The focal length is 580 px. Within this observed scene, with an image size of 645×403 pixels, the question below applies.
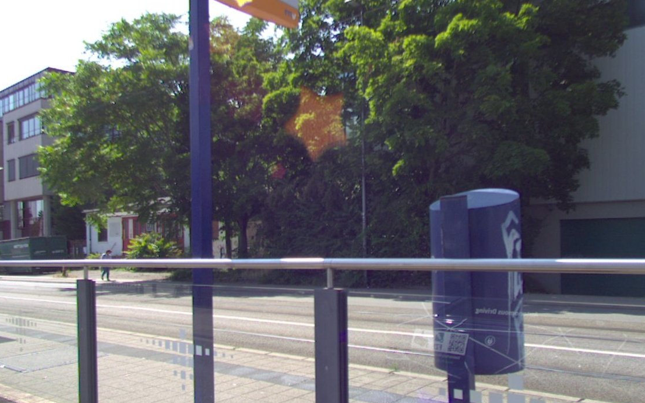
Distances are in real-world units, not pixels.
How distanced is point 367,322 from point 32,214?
53498mm

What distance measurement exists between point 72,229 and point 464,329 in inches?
1712

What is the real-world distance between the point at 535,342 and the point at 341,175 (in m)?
13.4

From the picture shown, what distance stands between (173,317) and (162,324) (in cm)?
88

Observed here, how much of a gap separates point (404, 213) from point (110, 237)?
2928 cm

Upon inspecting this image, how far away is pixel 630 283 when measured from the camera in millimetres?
20371

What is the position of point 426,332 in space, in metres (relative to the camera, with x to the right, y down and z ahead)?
(1.41, 1.74, 7.85)

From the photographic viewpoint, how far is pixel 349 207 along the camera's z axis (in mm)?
19933

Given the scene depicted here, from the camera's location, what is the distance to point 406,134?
15.9m

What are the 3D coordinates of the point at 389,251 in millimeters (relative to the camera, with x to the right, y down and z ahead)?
(233, 174, 2039)

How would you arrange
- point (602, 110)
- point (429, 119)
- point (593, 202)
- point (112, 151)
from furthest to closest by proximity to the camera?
1. point (112, 151)
2. point (593, 202)
3. point (602, 110)
4. point (429, 119)

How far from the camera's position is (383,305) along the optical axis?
11783mm

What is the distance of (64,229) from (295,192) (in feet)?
104

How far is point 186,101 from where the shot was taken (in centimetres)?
307

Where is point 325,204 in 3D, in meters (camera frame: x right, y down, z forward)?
(0.09, 0.11, 20.59)

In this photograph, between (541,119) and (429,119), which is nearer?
(429,119)

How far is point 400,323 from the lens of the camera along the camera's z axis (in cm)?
886

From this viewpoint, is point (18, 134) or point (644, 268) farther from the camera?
point (18, 134)

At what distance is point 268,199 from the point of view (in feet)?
71.0

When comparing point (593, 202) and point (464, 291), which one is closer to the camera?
point (464, 291)

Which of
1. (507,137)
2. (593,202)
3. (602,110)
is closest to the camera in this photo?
(507,137)

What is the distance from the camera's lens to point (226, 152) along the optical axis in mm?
25414

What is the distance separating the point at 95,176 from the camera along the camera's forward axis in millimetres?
25363
